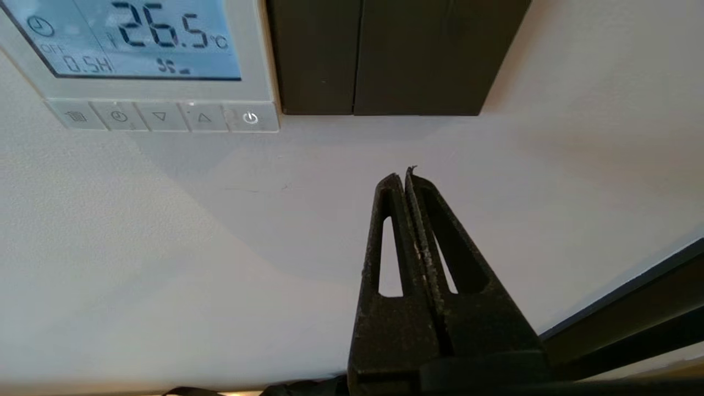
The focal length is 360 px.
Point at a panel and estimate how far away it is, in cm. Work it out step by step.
Position in the image: (258, 55)
Opposite edges: (17, 66), (269, 66)
Size in pixels = 269 − 17 = 252 px
Real size ≈ 8.4 cm
Distance = focal length × real size ÷ size in pixels = 360 × 8.4 ÷ 252 = 12.0 cm
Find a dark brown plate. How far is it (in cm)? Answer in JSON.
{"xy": [385, 55], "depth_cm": 12.5}
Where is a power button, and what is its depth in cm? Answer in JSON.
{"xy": [250, 117], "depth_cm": 13.7}
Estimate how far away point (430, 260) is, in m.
0.090
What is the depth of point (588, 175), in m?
0.203
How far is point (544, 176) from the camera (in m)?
0.203
